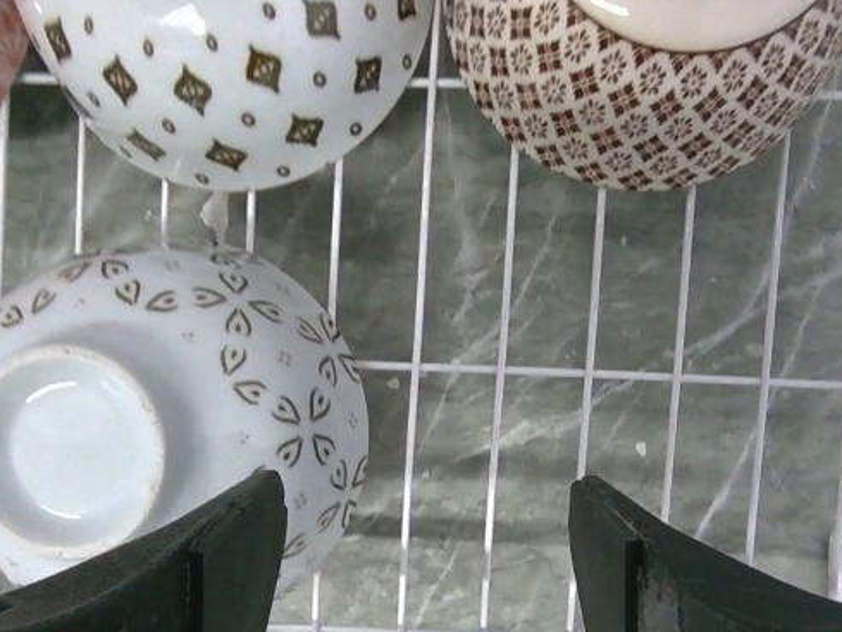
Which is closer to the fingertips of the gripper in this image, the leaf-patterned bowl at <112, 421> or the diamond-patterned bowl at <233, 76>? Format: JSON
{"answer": "leaf-patterned bowl"}
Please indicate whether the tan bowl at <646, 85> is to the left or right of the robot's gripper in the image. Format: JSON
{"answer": "right"}
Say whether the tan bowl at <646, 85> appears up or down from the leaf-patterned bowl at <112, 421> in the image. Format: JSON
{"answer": "up"}
